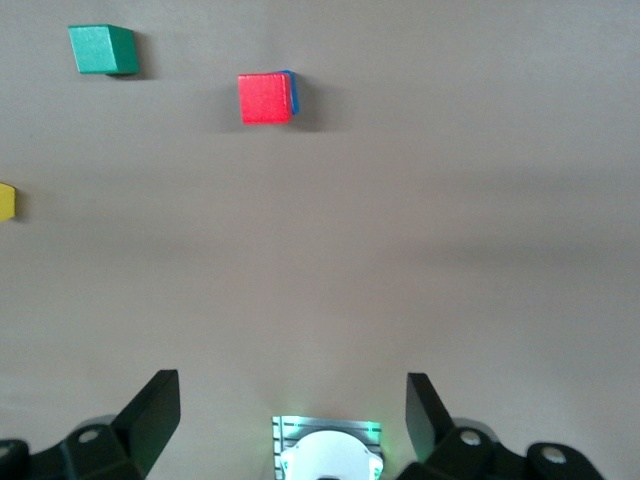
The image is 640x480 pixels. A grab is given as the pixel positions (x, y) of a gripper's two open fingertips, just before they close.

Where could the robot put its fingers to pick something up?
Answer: [[237, 99], [300, 97]]

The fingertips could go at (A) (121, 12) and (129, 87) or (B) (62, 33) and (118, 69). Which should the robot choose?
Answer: A

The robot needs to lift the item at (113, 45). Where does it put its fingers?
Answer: [[104, 20], [114, 81]]

